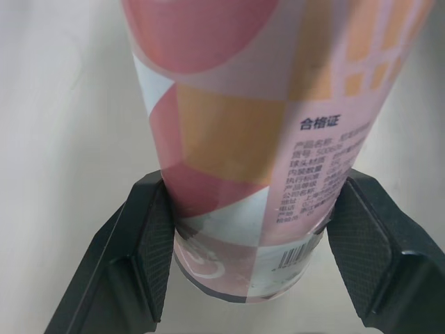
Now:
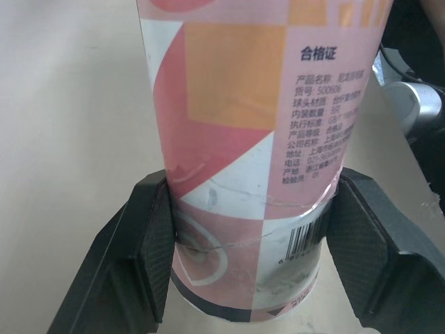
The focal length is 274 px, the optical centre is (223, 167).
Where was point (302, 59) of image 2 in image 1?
moved
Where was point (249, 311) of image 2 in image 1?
moved
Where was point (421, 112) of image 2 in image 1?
out of view
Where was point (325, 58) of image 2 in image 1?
moved
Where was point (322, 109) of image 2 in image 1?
moved
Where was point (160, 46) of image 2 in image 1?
moved
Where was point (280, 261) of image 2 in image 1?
moved
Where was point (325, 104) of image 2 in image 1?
moved
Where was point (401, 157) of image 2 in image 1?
out of view
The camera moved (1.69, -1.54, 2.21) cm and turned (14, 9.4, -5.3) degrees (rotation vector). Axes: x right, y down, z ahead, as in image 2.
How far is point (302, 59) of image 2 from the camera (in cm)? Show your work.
Same point in image 1: it moved, so can't triangulate
Depth ≈ 5.3 cm
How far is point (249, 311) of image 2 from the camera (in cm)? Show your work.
Same point in image 1: it moved, so can't triangulate
Depth ≈ 8.1 cm
